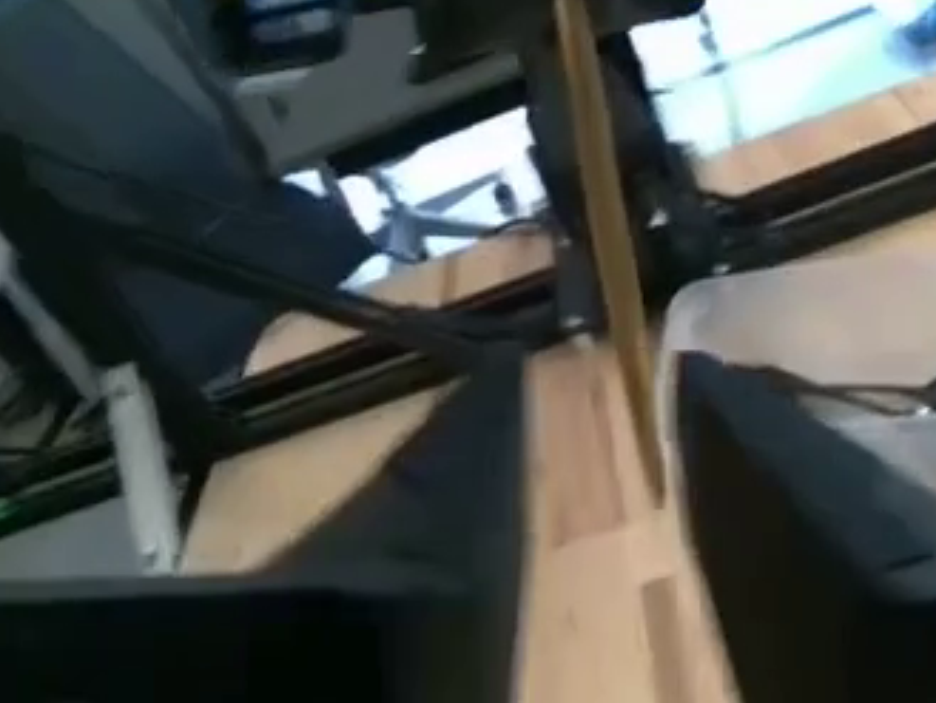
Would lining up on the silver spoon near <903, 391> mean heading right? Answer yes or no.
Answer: yes
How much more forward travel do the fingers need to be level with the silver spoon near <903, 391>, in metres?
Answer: approx. 0.337 metres
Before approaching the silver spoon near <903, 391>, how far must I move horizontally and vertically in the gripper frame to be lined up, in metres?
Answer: right: 0.187 metres; down: 0.203 metres
